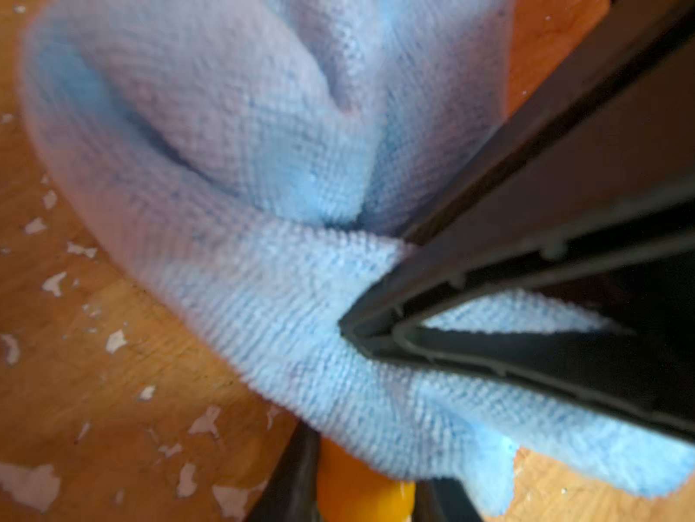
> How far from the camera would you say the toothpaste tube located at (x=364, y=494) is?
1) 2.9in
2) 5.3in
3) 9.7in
1) 2.9in
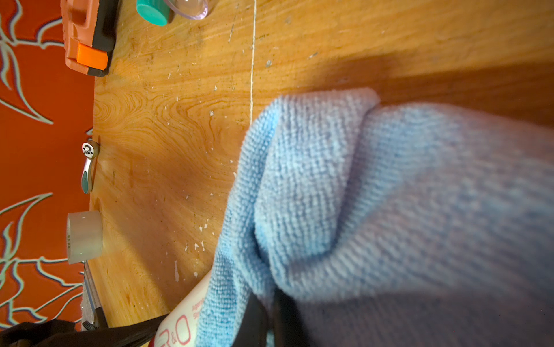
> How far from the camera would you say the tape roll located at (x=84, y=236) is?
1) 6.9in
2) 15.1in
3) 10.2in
2) 15.1in
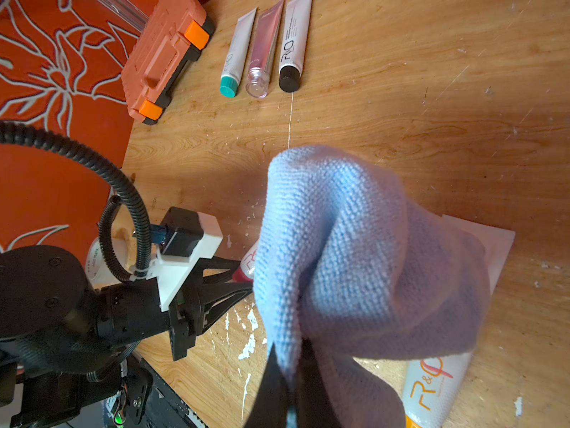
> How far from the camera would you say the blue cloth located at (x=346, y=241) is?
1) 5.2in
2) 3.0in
2) 3.0in
